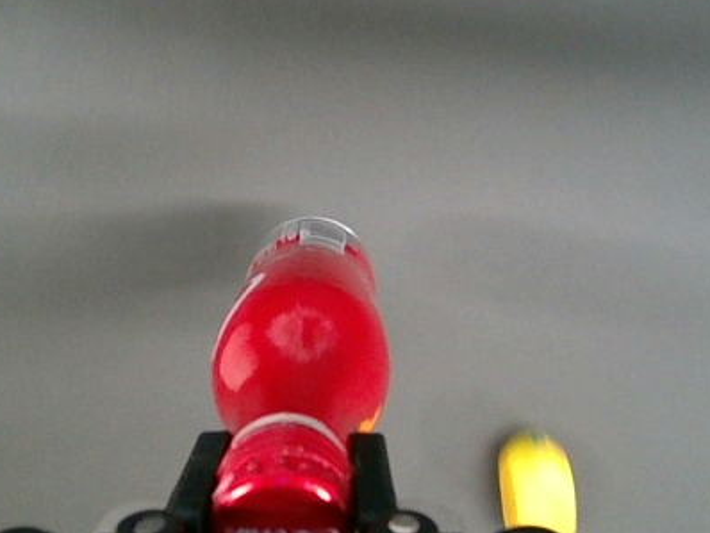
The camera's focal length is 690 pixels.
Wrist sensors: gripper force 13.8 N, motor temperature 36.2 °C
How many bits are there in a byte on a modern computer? Eight bits
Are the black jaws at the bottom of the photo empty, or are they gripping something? They are gripping something.
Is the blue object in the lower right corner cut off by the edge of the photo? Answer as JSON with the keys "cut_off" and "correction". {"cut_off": true, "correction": "The object in the lower right corner is yellow, not blue."}
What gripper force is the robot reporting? The gripper force is 13.8 N.
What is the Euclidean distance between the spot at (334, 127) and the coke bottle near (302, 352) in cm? Around 25.6 cm.
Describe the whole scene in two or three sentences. A shiny red bottle is held between two black gripper jaws at the bottom of the photo. A yellow object is partly visible in the lower right corner. The background is a plain grey surface with soft shadows.
